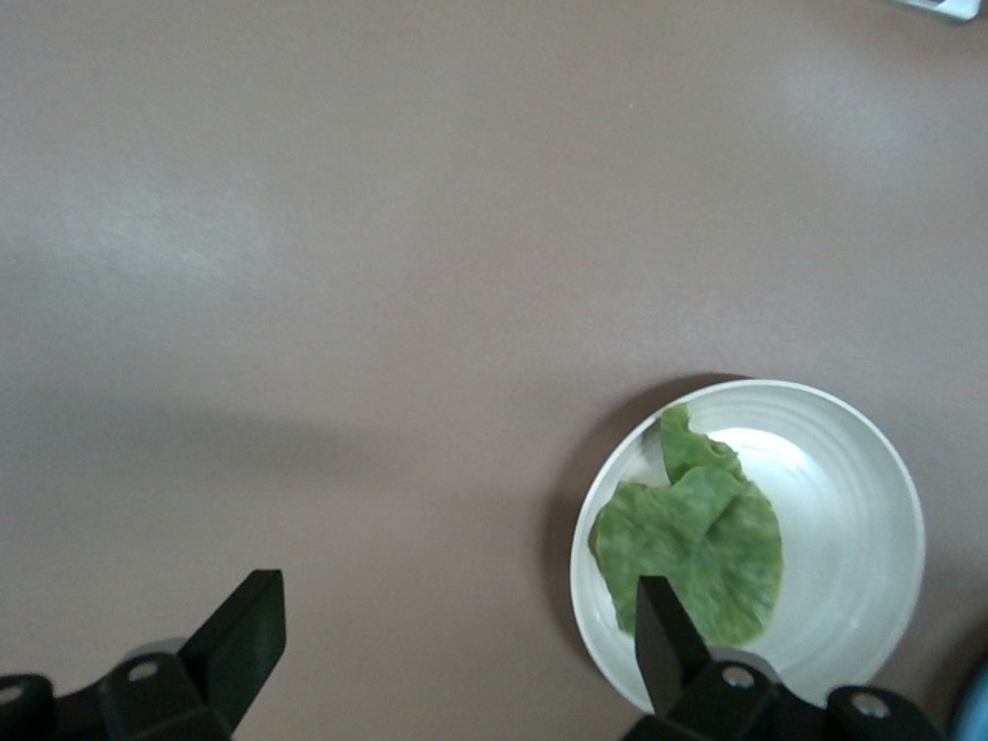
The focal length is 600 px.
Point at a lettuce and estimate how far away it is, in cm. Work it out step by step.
Pixel: (692, 541)
Edges: (615, 493), (777, 600)
Size in pixels = √((777 - 615)² + (600 - 493)²) = 194 px
Actual size ≈ 11.2 cm
Distance from the camera = focal length · actual size / size in pixels = 600 · 11.2 / 194 = 34.6 cm
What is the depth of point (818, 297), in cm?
33.8
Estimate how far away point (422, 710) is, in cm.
33.9
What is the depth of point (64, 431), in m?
0.31
